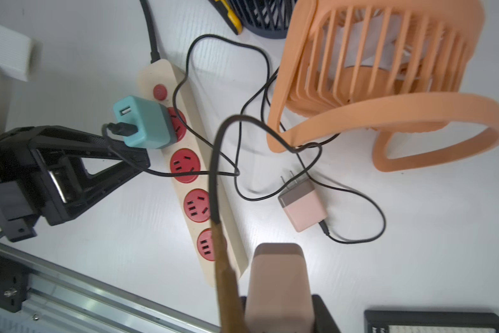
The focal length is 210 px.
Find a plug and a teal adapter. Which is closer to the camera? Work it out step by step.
Plug: pixel (300, 200), depth: about 23.5 cm
Teal adapter: pixel (143, 113), depth: about 19.8 cm
Compare the depths: 19.8 < 23.5
Closer to the camera: teal adapter
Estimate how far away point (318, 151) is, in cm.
25.2
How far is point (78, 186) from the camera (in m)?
0.188
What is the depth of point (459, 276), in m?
0.244
